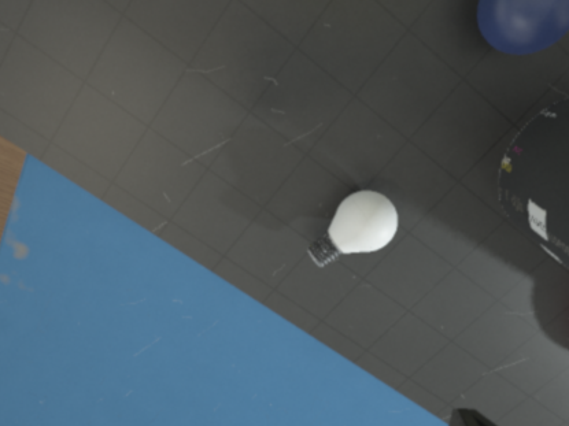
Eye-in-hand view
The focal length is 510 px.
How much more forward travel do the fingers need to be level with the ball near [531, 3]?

133 millimetres.

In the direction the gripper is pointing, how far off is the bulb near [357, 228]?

140 millimetres.

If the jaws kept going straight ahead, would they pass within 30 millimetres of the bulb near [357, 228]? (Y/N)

N.

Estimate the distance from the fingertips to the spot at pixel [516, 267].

235 millimetres.

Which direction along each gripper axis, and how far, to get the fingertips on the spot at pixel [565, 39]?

Right by 150 millimetres / up by 65 millimetres / forward by 168 millimetres.

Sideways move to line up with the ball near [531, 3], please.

Right by 113 millimetres.

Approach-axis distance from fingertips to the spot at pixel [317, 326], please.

168 millimetres.

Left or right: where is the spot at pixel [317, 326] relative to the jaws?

Right.

